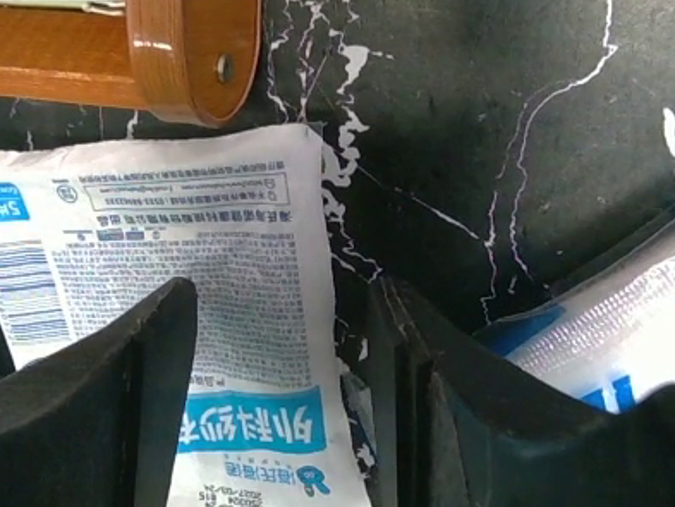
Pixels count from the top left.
Input: Estimate the camera's range to the bench at <540, 2>. Report lengths in cm.
Output: 13.5
Input: What's the camera depth reading for the flat white packet at <136, 226> in cm?
Output: 14.9
Input: For this image, determine the depth of the spot at <607, 215>. Report lengths in cm.
Output: 14.7
